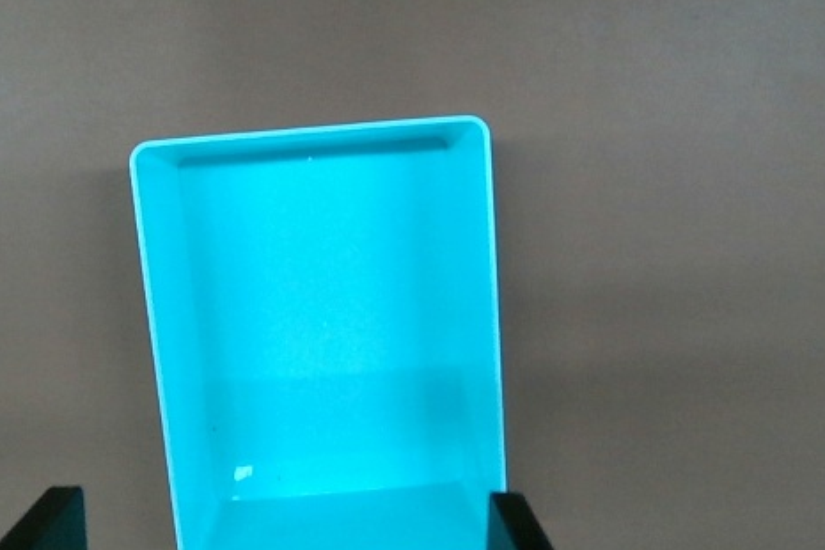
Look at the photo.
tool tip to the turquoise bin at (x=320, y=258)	16.0 in.
